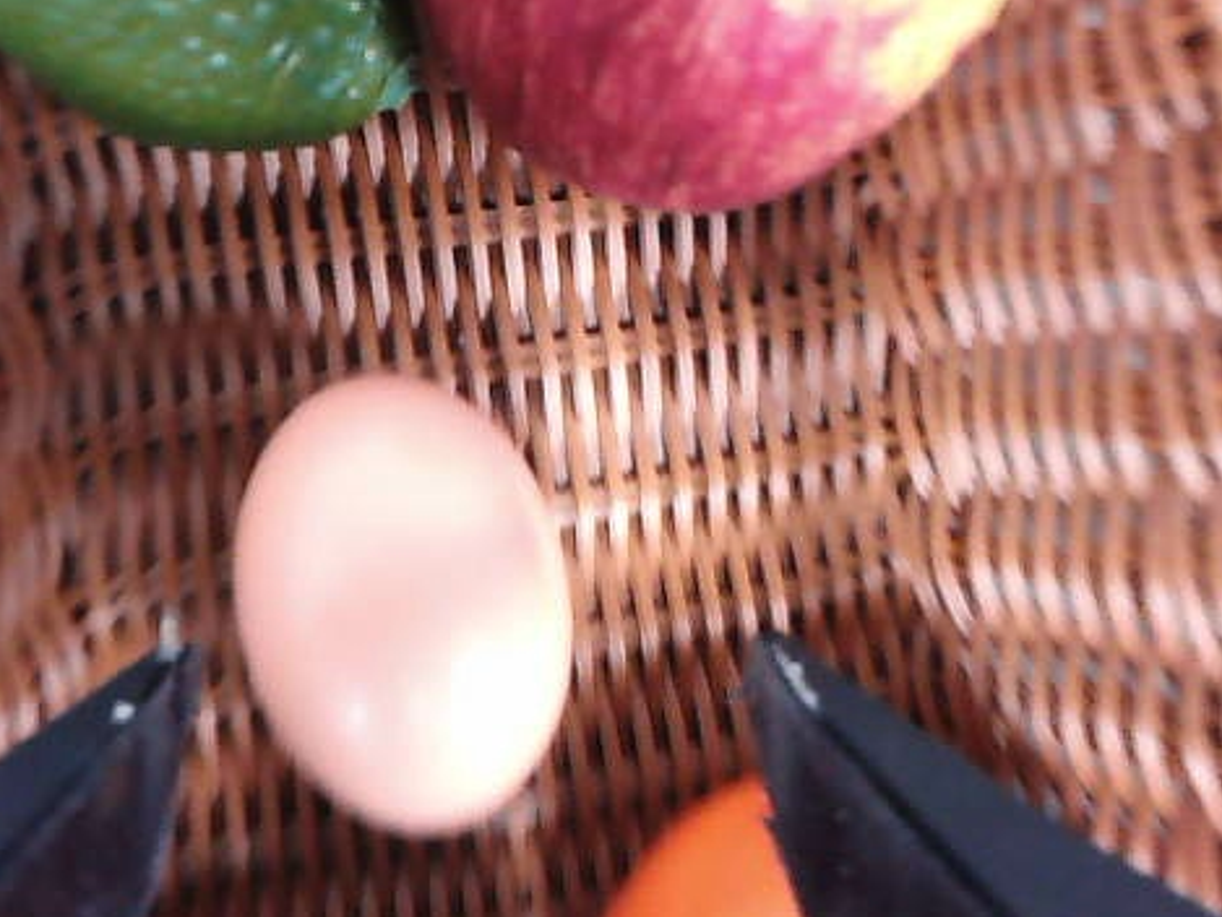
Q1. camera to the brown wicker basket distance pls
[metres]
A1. Approx. 0.179 metres

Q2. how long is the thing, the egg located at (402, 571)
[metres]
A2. Approx. 0.059 metres

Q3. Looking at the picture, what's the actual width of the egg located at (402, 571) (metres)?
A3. Approx. 0.042 metres

